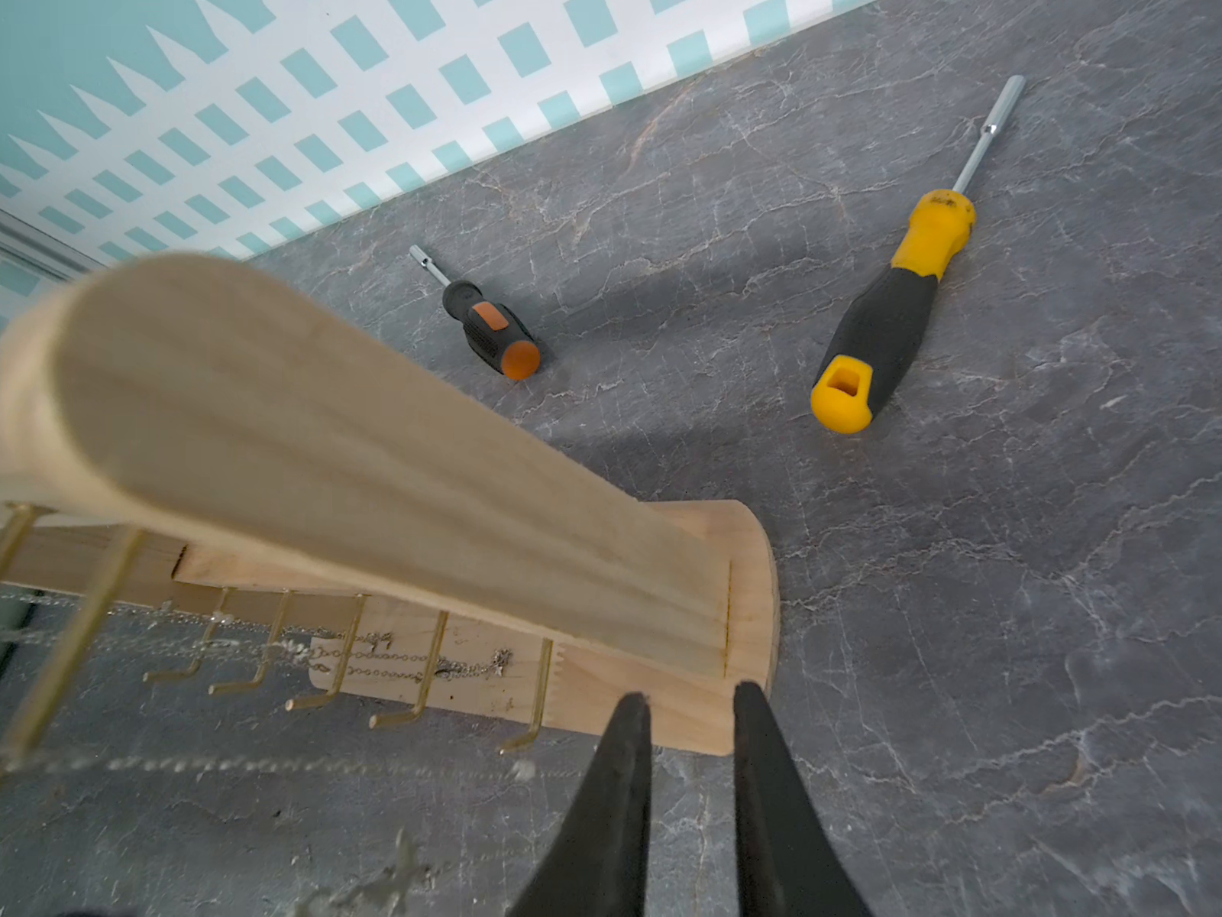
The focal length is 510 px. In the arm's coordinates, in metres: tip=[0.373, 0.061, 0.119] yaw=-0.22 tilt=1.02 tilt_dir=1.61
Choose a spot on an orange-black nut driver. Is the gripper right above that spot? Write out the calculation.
Orange-black nut driver: at (497, 335)
Going straight down, the gripper lands at: (806, 743)
Offset right in the picture ~ -0.151 m
Offset up in the picture ~ 0.192 m
Picture right, in the arm's axes = (cos(yaw), sin(yaw)) = (cos(-0.22), sin(-0.22)) = (0.976, -0.218)
Picture up, in the arm's axes = (-sin(yaw), cos(yaw)) = (0.218, 0.976)
Move = offset right * picture right + offset up * picture up = -0.151 * (0.976, -0.218) + 0.192 * (0.218, 0.976) = (-0.106, 0.220) m
Target = tip + move = (0.373, 0.061) + (-0.106, 0.220) = (0.267, 0.281) m
Distance to move = sqrt((-0.106)**2 + 0.220**2) = 0.244 m
Lined up (within 0.02 m)? 0.244 >= 0.02, so no
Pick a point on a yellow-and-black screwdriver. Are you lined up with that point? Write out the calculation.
Yellow-and-black screwdriver: at (884, 322)
Going straight down, the gripper lands at: (806, 743)
Offset right in the picture ~ 0.052 m
Offset up in the picture ~ 0.139 m
Picture right, in the arm's axes = (cos(yaw), sin(yaw)) = (cos(-0.22), sin(-0.22)) = (0.976, -0.218)
Picture up, in the arm's axes = (-sin(yaw), cos(yaw)) = (0.218, 0.976)
Move = offset right * picture right + offset up * picture up = 0.052 * (0.976, -0.218) + 0.139 * (0.218, 0.976) = (0.081, 0.124) m
Target = tip + move = (0.373, 0.061) + (0.081, 0.124) = (0.454, 0.185) m
Distance to move = sqrt(0.081**2 + 0.124**2) = 0.148 m
Lined up (within 0.02 m)? 0.148 >= 0.02, so no
